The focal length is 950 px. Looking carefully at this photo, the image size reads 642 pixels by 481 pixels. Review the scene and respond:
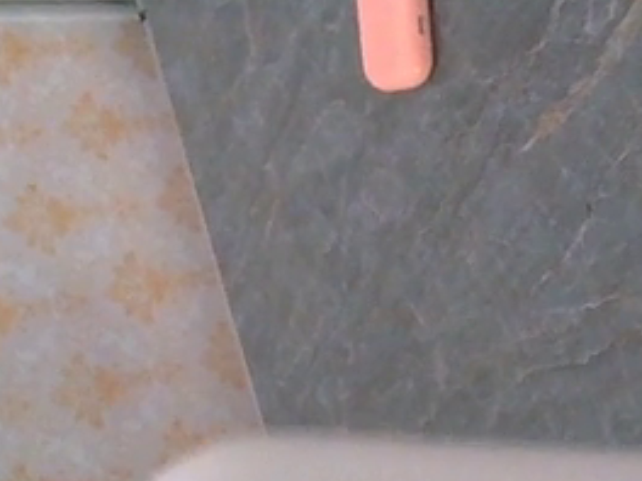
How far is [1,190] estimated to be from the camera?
786mm

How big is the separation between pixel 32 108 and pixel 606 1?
1.823 feet

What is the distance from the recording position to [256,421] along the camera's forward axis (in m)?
0.823

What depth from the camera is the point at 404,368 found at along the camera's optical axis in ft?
1.808

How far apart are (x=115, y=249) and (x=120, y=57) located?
0.173 metres

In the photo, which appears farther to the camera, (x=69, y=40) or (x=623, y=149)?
(x=69, y=40)

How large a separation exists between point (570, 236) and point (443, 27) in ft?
0.415

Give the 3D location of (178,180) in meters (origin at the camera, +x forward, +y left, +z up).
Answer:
(0.856, 0.121, 0.050)

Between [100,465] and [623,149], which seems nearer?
[623,149]

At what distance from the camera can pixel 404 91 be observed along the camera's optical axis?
509mm

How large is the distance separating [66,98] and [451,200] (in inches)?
17.66

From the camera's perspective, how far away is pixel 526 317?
453mm

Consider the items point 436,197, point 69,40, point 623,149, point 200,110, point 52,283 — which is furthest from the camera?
point 69,40

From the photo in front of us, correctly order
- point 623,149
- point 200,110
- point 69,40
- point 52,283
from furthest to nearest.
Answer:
point 69,40
point 52,283
point 200,110
point 623,149

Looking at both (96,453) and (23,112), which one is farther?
(23,112)

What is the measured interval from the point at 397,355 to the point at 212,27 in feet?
0.915

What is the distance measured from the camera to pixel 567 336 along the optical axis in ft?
1.415

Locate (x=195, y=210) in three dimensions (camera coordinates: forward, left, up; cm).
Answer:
(85.5, 10.6, 2.5)

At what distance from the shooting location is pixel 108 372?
0.780 meters

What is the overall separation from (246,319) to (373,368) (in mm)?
167

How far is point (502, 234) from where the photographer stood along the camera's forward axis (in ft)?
1.509

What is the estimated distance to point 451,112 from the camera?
0.479 metres

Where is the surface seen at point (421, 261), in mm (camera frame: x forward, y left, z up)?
(520, -56, -12)
